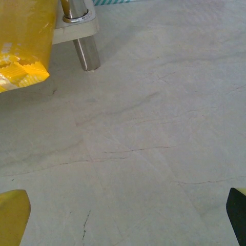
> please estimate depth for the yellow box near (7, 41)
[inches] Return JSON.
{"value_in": 5.8}
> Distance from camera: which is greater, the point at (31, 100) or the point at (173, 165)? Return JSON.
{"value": "point at (31, 100)"}
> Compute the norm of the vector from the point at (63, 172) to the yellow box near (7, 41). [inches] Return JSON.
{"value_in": 4.4}
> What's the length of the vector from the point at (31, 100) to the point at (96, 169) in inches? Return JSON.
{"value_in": 5.0}
